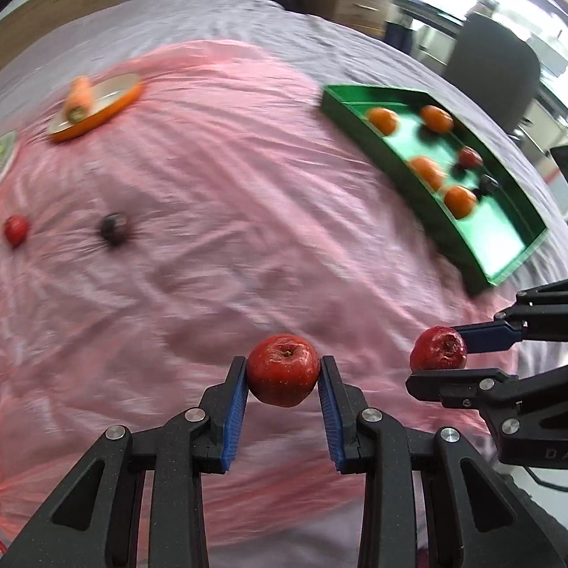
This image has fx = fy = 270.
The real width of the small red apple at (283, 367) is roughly 1 inch.
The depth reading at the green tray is 9 inches.
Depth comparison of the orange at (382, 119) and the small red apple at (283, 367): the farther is the orange.
